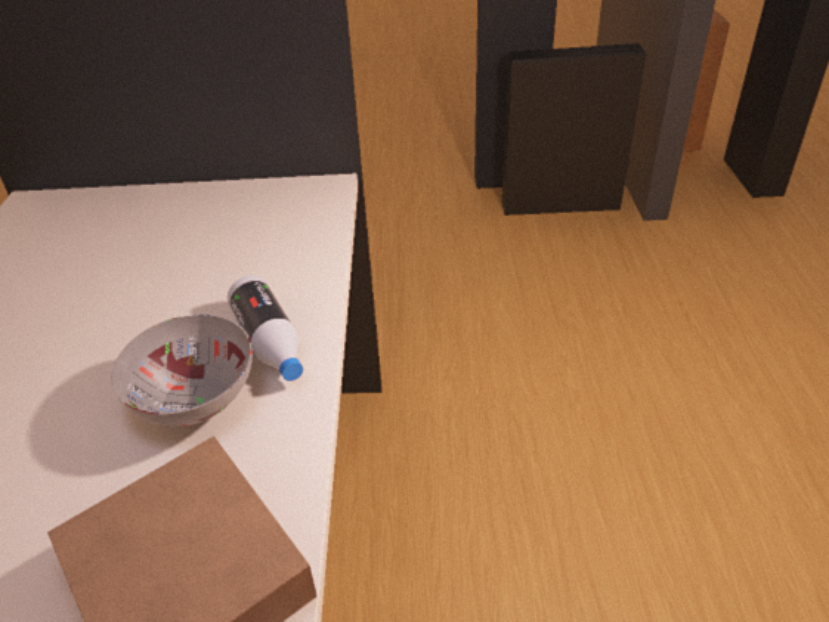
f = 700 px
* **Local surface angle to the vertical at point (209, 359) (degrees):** 44°
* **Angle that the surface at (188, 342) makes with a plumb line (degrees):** 33°
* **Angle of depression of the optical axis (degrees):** 41°
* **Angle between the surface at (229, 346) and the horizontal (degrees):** 57°
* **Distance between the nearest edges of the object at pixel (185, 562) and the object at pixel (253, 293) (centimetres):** 13 cm
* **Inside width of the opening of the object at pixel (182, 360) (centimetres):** 18 cm
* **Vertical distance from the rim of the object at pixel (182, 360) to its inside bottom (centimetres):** 7 cm
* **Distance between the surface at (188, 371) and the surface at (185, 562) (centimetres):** 32 cm
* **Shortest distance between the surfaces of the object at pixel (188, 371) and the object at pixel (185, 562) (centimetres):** 4 cm
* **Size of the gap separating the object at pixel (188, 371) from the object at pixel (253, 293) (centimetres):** 2 cm
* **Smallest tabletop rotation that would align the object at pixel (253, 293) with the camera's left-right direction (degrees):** 61°
